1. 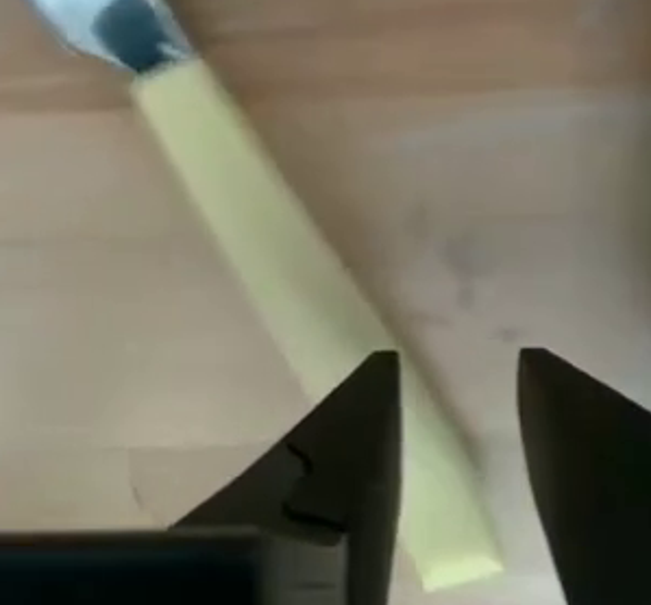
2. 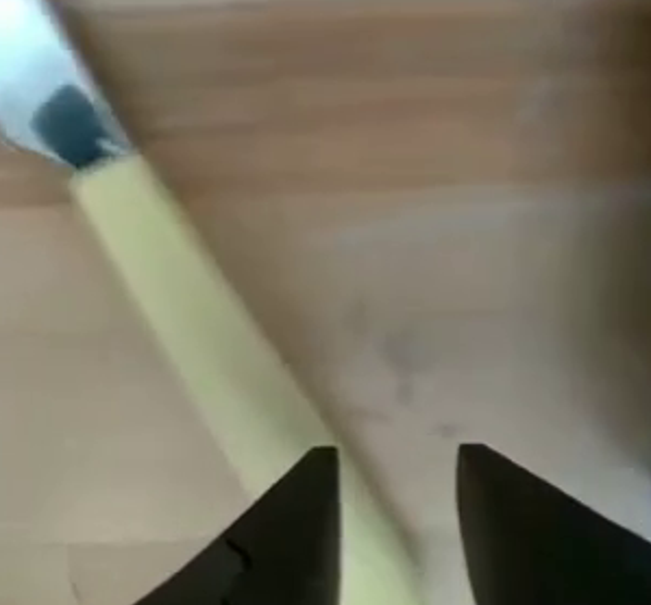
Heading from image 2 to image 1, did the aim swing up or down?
down

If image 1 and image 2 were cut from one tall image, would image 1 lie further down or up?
down

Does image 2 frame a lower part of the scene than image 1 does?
no

